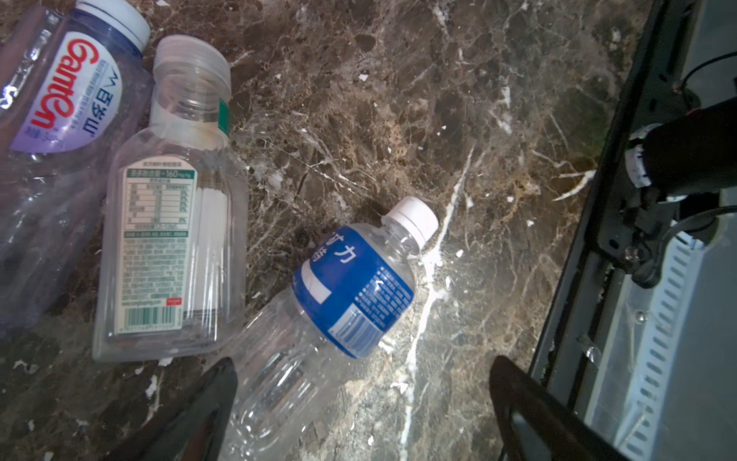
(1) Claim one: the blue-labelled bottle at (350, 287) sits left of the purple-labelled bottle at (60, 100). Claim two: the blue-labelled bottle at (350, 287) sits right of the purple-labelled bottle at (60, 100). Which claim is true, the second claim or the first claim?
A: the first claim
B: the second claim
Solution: B
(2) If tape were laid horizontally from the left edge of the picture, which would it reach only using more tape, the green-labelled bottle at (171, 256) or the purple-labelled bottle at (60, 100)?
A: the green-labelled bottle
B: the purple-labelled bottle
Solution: A
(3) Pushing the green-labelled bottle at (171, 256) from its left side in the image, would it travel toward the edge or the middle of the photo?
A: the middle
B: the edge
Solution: A
